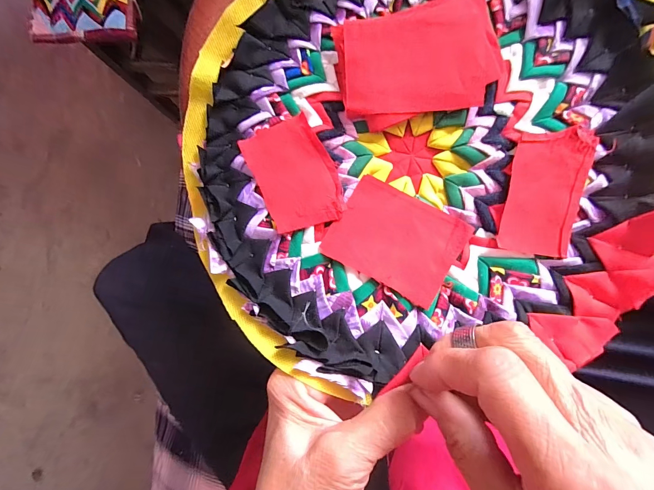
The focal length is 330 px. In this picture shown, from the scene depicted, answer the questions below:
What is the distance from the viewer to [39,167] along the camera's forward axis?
1054 mm

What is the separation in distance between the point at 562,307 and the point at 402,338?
0.094 metres

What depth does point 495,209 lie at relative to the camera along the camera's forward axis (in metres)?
0.191

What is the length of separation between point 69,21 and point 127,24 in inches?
3.86

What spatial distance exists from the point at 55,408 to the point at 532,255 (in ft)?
5.150

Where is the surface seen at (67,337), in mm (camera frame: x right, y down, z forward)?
(-886, 315, 1116)

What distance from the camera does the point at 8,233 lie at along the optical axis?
43.19 inches

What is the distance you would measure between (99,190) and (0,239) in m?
0.330

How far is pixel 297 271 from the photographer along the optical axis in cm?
20.0

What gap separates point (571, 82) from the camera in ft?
0.596

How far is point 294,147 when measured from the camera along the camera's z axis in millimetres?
204

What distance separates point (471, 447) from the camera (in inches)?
5.55

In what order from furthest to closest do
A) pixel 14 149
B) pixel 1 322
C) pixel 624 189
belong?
pixel 1 322 > pixel 14 149 > pixel 624 189

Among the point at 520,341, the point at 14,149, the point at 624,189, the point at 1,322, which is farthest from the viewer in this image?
the point at 1,322

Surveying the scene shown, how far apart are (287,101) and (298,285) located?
11.7 centimetres

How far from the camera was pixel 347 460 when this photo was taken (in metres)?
0.151

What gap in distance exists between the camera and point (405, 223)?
0.194 m

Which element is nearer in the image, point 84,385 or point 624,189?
point 624,189

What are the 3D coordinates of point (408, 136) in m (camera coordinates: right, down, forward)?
(0.050, -0.067, 0.203)

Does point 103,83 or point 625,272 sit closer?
point 625,272

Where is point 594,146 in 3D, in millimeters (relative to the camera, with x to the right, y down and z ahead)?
(146, -54, 178)

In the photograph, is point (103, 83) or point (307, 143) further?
point (103, 83)

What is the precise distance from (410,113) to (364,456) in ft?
0.606
